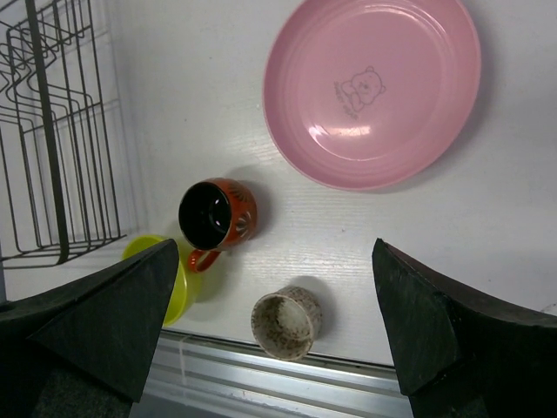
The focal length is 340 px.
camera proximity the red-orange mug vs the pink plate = The pink plate.
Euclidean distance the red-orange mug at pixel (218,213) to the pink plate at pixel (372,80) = 22 centimeters.
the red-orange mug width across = 9 centimeters.
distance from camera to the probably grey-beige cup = 39 centimeters.
